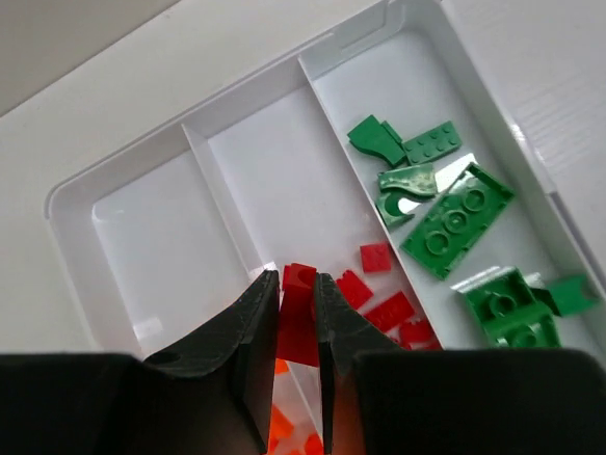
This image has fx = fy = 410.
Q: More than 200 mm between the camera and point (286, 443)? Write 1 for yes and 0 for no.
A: 1
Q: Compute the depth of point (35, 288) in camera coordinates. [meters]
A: 0.297 m
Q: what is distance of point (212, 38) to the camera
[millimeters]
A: 291 mm
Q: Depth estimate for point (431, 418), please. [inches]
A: 1.2 in
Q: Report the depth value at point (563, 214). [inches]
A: 7.7 in
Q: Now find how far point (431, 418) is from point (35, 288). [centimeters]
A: 33.9 cm
